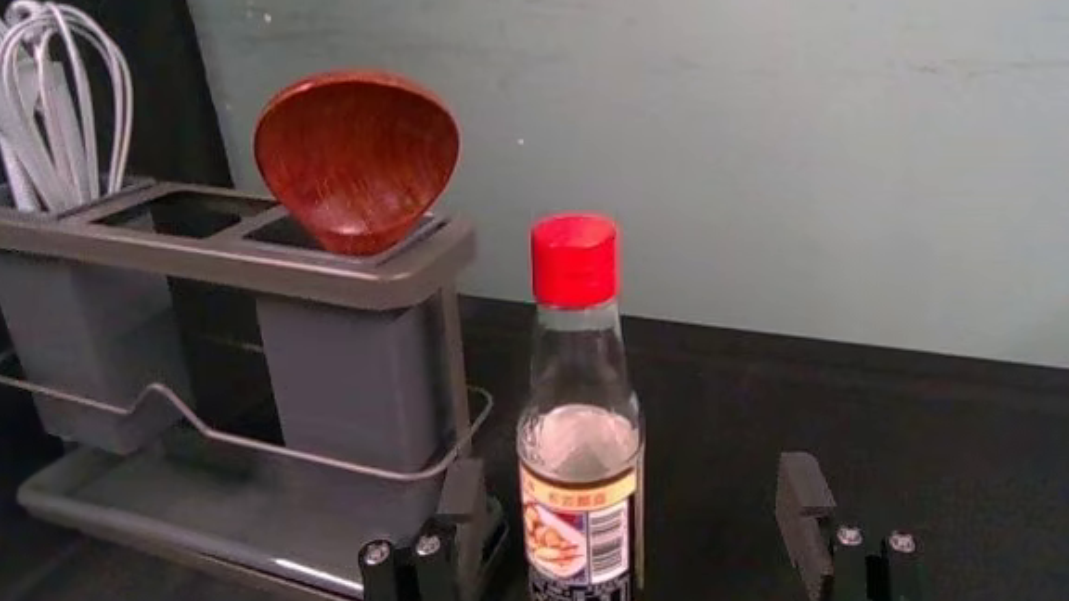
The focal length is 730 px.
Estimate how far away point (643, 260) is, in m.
0.87
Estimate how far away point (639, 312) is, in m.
0.90
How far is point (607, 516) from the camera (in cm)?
26.1
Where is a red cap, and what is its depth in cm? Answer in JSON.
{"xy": [576, 247], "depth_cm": 22.8}
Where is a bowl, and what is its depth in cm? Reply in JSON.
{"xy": [353, 145], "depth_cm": 22.4}
